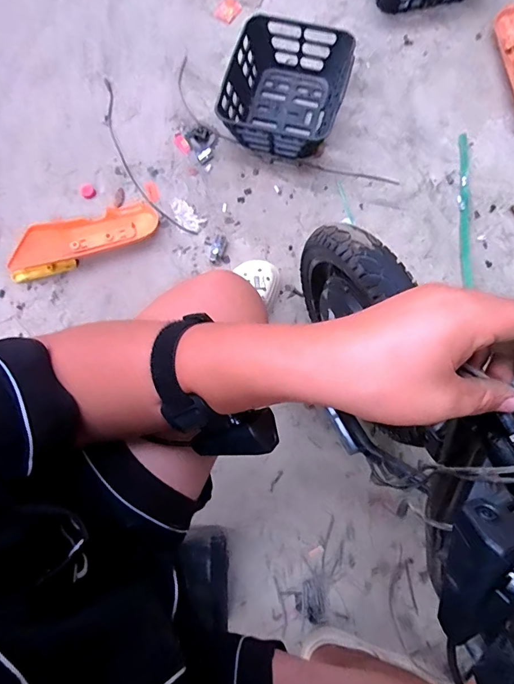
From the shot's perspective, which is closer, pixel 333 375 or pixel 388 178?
pixel 333 375

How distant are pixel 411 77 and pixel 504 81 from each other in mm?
245

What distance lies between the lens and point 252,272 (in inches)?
36.30

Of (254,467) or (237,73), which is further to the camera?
(237,73)

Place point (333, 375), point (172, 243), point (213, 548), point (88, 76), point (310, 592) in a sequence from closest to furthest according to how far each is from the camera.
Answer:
point (333, 375), point (213, 548), point (310, 592), point (172, 243), point (88, 76)

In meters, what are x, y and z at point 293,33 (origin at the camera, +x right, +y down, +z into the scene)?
(0.094, -0.794, 1.094)

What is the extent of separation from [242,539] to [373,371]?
0.74 meters

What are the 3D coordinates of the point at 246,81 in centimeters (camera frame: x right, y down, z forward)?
(-2.8, -66.1, 107.3)

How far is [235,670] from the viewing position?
428mm

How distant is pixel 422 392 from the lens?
8.81 inches

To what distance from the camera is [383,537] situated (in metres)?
0.84

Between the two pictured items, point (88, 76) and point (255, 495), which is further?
point (88, 76)

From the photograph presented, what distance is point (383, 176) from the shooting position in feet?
3.49

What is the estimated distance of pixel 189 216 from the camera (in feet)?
3.35

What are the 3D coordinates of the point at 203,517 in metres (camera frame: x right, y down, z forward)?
(-0.112, 0.367, 0.857)

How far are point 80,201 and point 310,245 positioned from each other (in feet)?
2.08

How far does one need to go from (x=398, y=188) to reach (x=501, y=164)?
0.897 ft

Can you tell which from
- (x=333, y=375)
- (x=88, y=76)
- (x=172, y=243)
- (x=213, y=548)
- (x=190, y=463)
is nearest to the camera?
(x=333, y=375)

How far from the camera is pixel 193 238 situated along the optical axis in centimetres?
101.4

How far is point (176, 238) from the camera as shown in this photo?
1014 mm

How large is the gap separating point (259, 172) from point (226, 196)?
0.11m

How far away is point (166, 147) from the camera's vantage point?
1073 millimetres

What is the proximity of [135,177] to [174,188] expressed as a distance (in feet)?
0.36
